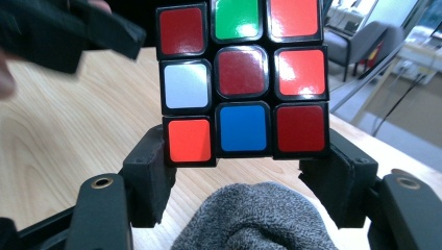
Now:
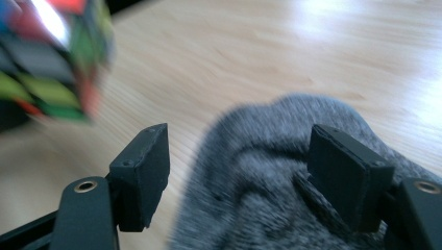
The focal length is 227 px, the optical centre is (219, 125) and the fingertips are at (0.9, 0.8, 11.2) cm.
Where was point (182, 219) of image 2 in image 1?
out of view
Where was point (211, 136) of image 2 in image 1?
[209, 201]
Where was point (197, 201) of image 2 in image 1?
out of view
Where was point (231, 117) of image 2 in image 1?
[231, 189]
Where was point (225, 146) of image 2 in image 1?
[221, 213]
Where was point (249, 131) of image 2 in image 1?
[250, 209]
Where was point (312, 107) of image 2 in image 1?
[289, 199]
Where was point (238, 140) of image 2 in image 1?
[238, 213]
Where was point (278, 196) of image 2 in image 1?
out of view
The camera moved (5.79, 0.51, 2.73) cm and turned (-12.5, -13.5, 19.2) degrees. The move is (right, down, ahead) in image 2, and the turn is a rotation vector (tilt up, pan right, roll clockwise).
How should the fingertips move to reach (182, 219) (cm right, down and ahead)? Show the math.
Match in image 1: out of view, so can't triangulate
Depth ≈ 14.8 cm
Right of the camera = (x - centre x) * depth / focal length = (182 - 219) * 14.8 / 227 = -2.4 cm
Down from the camera = (y - centre y) * depth / focal length = (219 - 125) * 14.8 / 227 = 6.1 cm
From the fingertips = (right, down, depth) - fingertips = (-2.4, 6.1, 14.8) - (0.9, 0.8, 11.2) = (-3.3, 5.3, 3.6) cm
Between the fingers? no
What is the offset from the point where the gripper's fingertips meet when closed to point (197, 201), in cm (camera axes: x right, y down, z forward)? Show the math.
Match in image 1: out of view, so can't triangulate
Depth ≈ 14.7 cm
Right of the camera = (x - centre x) * depth / focal length = (197 - 219) * 14.7 / 227 = -1.4 cm
Down from the camera = (y - centre y) * depth / focal length = (201 - 125) * 14.7 / 227 = 4.9 cm
From the fingertips = (right, down, depth) - fingertips = (-1.4, 4.9, 14.7) - (0.9, 0.8, 11.2) = (-2.3, 4.1, 3.5) cm
Between the fingers? no
